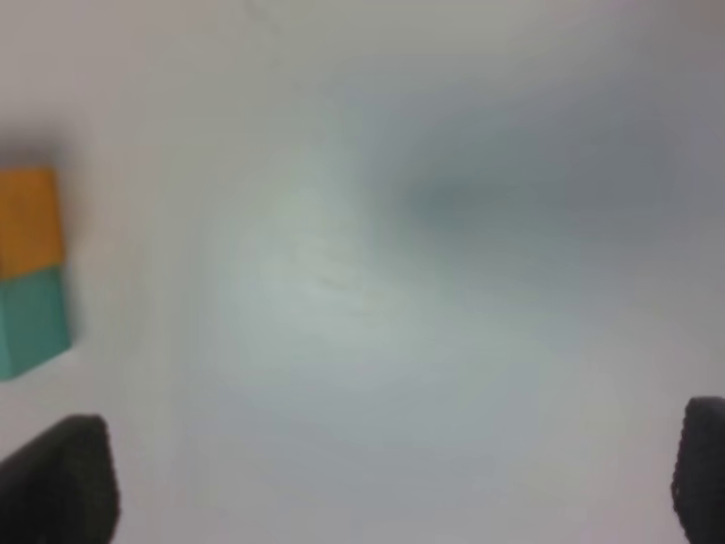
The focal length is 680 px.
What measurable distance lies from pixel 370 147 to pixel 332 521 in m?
0.150

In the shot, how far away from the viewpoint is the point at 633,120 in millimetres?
239

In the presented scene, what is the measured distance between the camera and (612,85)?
238 mm

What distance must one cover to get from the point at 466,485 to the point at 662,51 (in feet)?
0.567

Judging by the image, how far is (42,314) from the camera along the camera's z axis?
0.270 metres

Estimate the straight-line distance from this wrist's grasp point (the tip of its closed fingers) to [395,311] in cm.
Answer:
14.3

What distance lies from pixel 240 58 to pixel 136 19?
0.042 metres

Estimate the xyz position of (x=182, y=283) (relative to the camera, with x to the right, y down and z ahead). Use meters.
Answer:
(-0.070, 0.003, 0.271)

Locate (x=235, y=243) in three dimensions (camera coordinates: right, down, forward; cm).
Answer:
(-4.9, -1.3, 26.5)

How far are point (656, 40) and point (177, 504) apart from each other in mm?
254

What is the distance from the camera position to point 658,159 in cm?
24.0

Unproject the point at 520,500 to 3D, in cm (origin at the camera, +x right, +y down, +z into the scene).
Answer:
(6.2, 8.7, 26.6)

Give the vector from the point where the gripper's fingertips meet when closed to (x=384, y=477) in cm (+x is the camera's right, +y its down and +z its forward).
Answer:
(0.5, 4.9, 15.2)

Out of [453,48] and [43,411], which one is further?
[43,411]

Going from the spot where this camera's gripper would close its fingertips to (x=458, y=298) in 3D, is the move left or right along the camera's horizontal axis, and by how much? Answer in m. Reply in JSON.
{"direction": "right", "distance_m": 0.032}

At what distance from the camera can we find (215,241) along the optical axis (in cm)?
26.6

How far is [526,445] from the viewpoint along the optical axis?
26.3 cm

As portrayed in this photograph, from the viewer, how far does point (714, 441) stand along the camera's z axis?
107mm

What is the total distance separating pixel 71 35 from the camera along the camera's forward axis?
0.261 metres

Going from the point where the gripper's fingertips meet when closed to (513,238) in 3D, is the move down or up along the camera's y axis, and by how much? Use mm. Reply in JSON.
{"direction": "up", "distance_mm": 45}

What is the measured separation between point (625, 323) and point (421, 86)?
114 millimetres

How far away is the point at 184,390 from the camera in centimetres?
27.8

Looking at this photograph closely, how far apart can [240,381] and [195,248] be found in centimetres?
5.6
